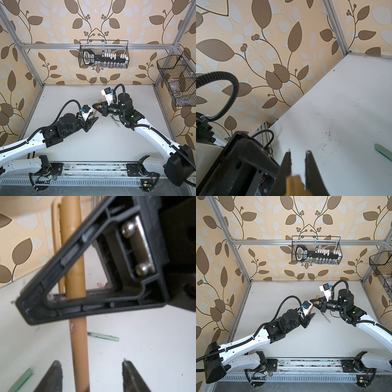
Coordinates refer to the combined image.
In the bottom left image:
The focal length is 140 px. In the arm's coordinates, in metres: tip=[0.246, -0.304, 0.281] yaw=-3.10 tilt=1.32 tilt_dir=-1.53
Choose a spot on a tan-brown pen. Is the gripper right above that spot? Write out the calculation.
Tan-brown pen: at (77, 347)
Going straight down, the gripper lands at: (92, 370)
Offset right in the image ≈ -0.010 m
Offset up in the image ≈ 0.006 m
Image right, in the arm's axes = (cos(yaw), sin(yaw)) = (cos(-3.10), sin(-3.10)) = (-0.999, -0.042)
Image up, in the arm's axes = (-sin(yaw), cos(yaw)) = (0.042, -0.999)
Move = offset right * image right + offset up * image up = -0.010 * (-0.999, -0.042) + 0.006 * (0.042, -0.999) = (0.010, -0.006) m
Target = tip + move = (0.246, -0.304) + (0.010, -0.006) = (0.256, -0.310) m
Distance to move = sqrt(0.010^2 + (-0.006)^2) = 0.012 m
Lined up (within 0.02 m)? 0.012 < 0.02, so yes
